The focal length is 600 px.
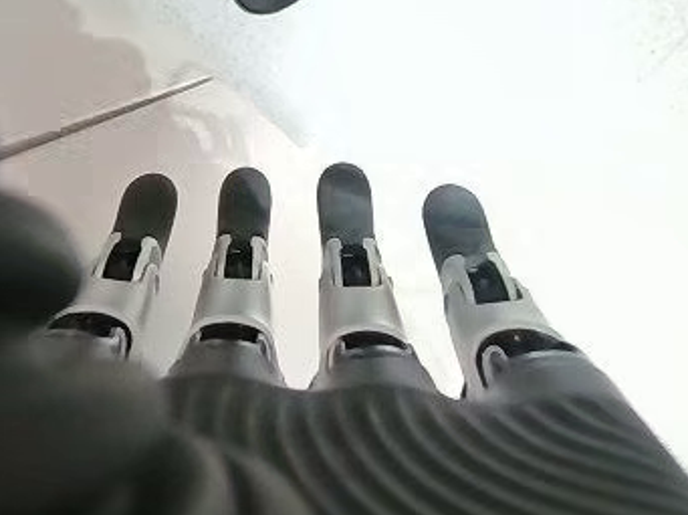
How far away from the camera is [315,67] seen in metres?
0.548

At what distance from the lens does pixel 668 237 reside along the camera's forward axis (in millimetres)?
625

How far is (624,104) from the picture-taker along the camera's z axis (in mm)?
583

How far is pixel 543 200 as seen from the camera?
60.5cm

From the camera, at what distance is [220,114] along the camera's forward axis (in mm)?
383

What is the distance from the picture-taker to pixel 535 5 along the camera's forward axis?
1.803 ft

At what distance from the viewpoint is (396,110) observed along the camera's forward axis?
56.7 cm

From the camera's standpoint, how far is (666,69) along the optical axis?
576mm

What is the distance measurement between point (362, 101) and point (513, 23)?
14.7cm

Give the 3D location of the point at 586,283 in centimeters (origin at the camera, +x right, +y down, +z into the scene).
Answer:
(22.7, 2.3, 63.4)

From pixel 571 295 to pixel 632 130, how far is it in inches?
6.45

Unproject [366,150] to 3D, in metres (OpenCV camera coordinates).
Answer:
(0.020, -0.102, 0.574)

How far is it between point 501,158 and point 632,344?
228mm

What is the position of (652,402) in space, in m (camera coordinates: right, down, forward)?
(0.300, 0.141, 0.677)

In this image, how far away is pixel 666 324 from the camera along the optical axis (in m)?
0.652
